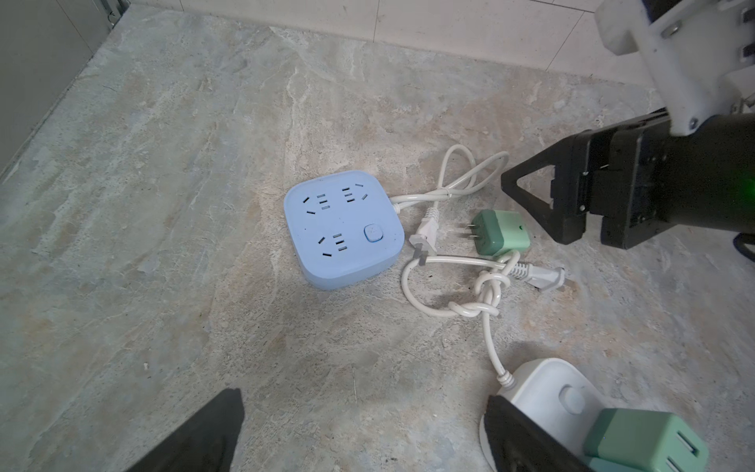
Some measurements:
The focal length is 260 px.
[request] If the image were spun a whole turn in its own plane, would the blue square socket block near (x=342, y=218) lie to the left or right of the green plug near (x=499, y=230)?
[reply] left
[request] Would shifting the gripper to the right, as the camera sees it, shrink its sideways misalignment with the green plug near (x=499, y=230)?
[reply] yes
